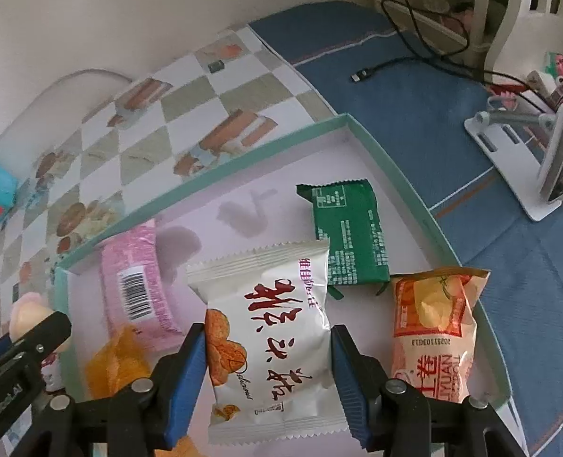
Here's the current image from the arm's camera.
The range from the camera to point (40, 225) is 28.3 centimeters.
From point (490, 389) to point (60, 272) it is 35.2 centimeters.
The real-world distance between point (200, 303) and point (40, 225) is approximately 27.9 centimeters.
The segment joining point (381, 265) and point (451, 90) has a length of 22.6 centimeters.
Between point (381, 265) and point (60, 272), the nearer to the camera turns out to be point (381, 265).
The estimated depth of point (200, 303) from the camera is 19.7 centimeters.
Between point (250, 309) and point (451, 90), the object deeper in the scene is point (451, 90).
